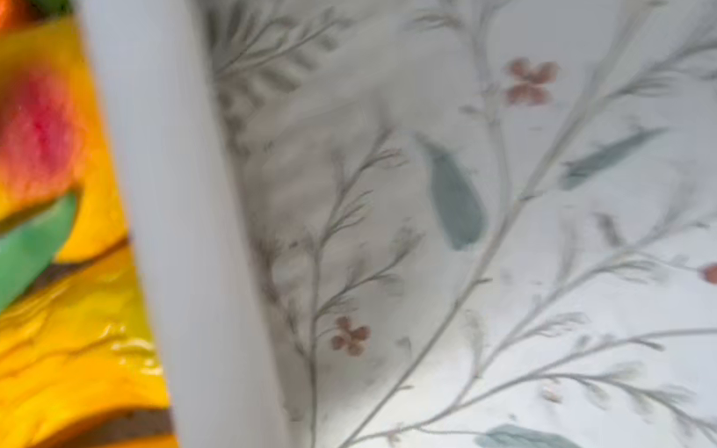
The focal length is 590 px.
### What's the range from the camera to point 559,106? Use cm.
about 17.4cm

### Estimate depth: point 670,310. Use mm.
about 169mm

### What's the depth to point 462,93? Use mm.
about 178mm

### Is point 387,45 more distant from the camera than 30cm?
no

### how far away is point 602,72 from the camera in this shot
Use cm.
about 17.2cm

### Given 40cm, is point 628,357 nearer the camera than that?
yes

